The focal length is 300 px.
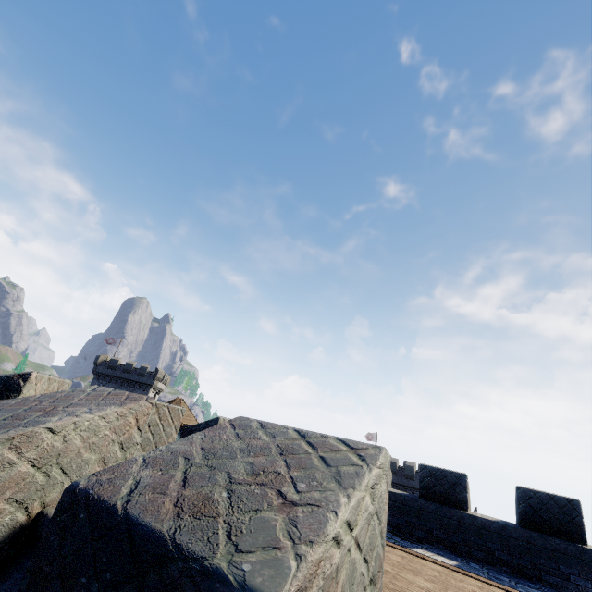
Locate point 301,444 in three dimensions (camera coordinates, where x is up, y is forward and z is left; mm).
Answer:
(-1015, 2023, -35)

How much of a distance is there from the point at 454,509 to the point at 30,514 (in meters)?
10.2

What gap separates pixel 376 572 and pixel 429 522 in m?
9.51

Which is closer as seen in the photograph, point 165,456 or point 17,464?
point 165,456

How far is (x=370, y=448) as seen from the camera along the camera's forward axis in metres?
1.96

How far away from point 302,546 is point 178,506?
611mm

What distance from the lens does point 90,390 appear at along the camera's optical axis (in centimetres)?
365

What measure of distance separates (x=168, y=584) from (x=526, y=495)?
1092cm

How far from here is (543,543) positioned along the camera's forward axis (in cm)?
750

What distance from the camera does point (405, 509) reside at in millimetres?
9156

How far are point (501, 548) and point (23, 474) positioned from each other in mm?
10727

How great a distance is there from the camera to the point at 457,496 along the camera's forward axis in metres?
8.92

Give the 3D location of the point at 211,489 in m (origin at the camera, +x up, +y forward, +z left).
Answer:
(-0.97, 1.48, 0.42)

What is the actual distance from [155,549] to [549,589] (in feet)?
34.5

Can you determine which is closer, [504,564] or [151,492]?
[151,492]

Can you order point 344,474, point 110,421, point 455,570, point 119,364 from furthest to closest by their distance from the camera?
point 119,364, point 455,570, point 110,421, point 344,474

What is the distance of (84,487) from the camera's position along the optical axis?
1.51 m

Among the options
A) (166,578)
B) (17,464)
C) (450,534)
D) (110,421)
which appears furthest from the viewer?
(450,534)

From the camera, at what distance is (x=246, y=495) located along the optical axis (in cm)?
143

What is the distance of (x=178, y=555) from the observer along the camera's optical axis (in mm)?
1079

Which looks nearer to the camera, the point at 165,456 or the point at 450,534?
the point at 165,456

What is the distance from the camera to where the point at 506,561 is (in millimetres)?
7660

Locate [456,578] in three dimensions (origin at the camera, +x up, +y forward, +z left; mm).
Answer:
(-5963, 6246, -3387)
